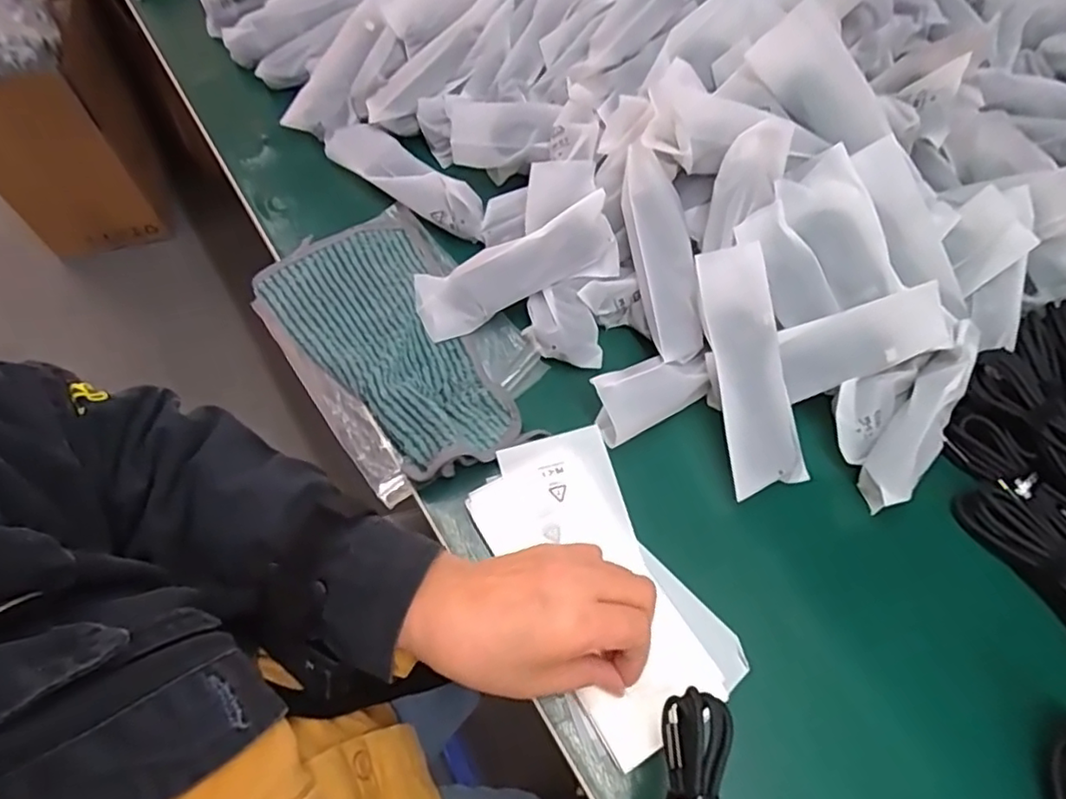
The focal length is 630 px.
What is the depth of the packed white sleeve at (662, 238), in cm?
42.9
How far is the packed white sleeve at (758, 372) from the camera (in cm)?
40.7
